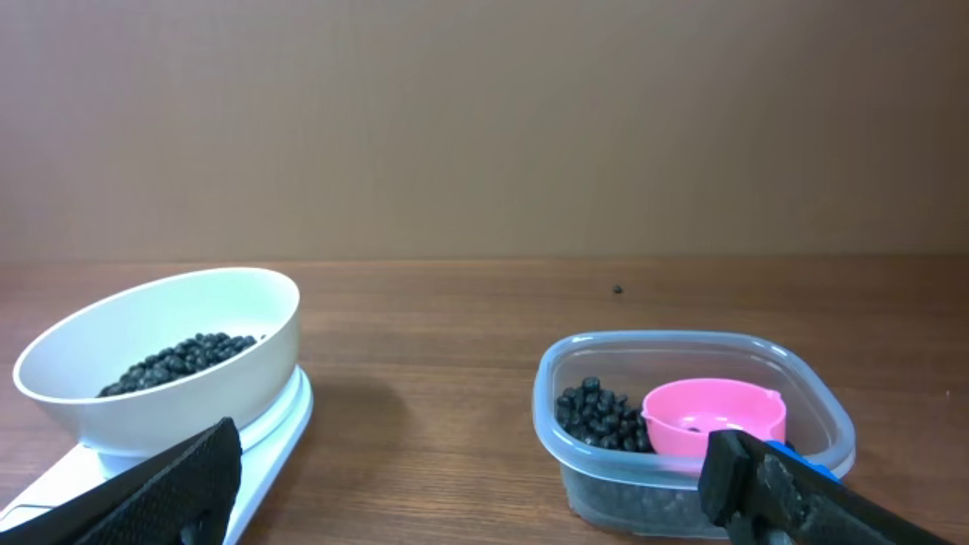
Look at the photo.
**Question:** The bowl seen at (153, 364), left or right of the fingertips, and how much?
**Answer:** Left: 0.245 meters.

**Question:** The bowl seen at (153, 364): still ahead of the fingertips after they advance 0.1 meters in the direction they face? Write 1 for yes and 0 for no.
**Answer:** 1

